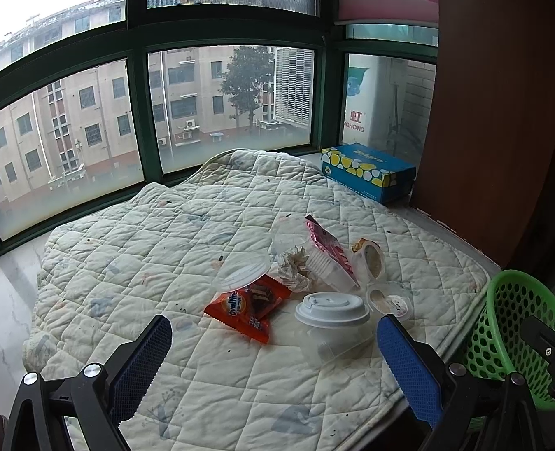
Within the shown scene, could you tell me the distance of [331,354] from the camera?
261mm

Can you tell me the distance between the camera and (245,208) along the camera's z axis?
0.568 meters

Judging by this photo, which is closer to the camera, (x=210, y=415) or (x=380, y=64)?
(x=210, y=415)

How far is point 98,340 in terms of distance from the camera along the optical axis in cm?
26.7

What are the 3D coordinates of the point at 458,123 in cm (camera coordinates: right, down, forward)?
(38.5, -22.6, 40.6)

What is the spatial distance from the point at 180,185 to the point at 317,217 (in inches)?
15.77

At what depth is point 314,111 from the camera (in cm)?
87.6

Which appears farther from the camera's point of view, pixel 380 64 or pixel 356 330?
pixel 380 64

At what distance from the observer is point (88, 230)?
1.619ft

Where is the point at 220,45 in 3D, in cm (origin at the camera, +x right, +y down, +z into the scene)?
(-16.0, -52.5, 58.3)

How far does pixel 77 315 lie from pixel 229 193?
444 millimetres

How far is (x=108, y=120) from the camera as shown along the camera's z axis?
0.534 metres

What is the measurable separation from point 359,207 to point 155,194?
49.9 cm

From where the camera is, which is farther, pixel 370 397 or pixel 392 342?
pixel 370 397

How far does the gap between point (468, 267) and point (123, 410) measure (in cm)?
54.7

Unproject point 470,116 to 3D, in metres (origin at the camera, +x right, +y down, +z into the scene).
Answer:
(0.398, -0.235, 0.376)

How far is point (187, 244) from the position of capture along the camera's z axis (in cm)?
45.6

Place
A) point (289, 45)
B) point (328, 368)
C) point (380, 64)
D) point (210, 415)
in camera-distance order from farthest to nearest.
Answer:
point (380, 64), point (289, 45), point (328, 368), point (210, 415)

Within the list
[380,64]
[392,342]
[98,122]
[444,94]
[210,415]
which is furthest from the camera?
[380,64]

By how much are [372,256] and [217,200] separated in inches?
15.02

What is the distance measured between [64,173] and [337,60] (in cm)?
95.3

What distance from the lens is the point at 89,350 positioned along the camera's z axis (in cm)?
25.1

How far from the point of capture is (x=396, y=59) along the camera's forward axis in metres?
0.877
